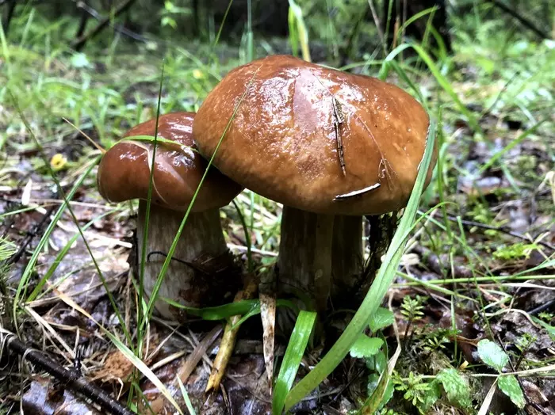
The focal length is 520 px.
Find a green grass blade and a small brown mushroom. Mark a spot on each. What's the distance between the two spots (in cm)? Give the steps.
Green grass blade: at (373, 291), depth ≈ 20.0 cm
Small brown mushroom: at (316, 160), depth ≈ 21.2 cm
Offset across the image ≈ 5.6 cm
Depth offset = 21.2 - 20.0 = 1.2 cm
Straight-line distance = √(offset across the image² + depth offset²) = √(5.6² + 1.2²) = 5.7 cm
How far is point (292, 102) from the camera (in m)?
0.222
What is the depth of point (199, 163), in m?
0.248
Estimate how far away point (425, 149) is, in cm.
23.2
